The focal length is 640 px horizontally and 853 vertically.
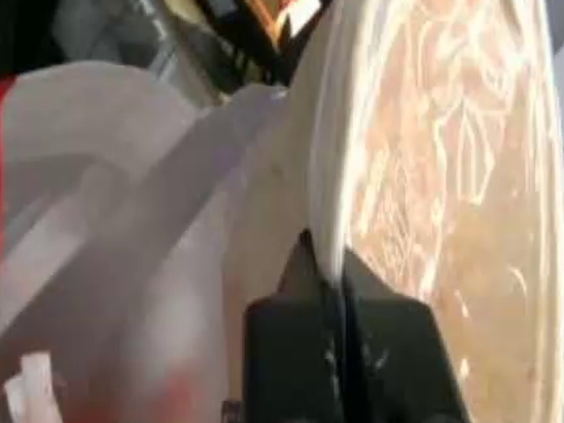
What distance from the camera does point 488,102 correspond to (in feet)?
0.696

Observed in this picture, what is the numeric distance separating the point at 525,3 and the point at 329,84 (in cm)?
10.7

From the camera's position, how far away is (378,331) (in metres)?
0.118

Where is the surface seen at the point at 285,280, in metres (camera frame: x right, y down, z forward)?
(0.001, 0.011, 0.132)

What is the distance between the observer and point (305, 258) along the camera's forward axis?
0.136 m

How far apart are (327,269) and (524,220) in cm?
11.2

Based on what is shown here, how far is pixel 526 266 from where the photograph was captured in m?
0.216

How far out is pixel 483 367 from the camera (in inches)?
8.21

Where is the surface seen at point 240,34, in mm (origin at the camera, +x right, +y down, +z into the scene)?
(-98, -304, 1512)

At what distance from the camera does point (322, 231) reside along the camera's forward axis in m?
0.135

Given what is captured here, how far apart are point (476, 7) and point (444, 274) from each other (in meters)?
0.063

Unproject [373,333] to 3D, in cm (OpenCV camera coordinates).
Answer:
(1.7, 1.7, 11.8)

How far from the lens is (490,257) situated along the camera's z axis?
0.702 feet

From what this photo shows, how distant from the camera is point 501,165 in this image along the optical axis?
0.217 meters

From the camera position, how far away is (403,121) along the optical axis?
19.2 cm
